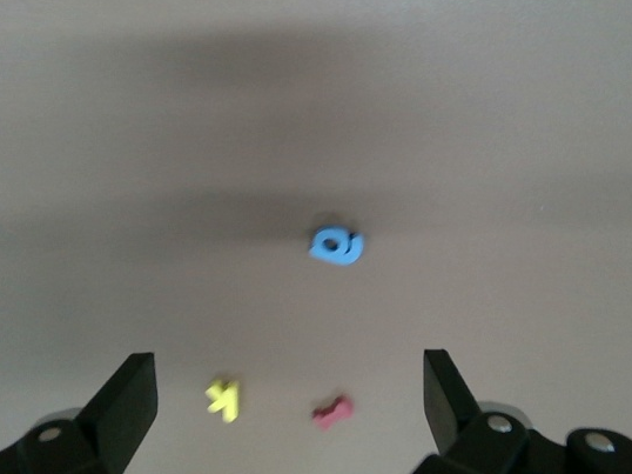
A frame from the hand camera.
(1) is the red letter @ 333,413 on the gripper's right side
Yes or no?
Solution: yes
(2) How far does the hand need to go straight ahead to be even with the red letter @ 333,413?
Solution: Looks like 180 mm.
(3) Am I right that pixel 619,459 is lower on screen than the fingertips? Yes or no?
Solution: Yes.
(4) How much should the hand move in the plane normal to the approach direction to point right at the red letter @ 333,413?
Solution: Move the gripper 23 mm right and 136 mm down.
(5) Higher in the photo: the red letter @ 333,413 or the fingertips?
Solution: In the photo, the fingertips appear higher than the red letter @ 333,413.
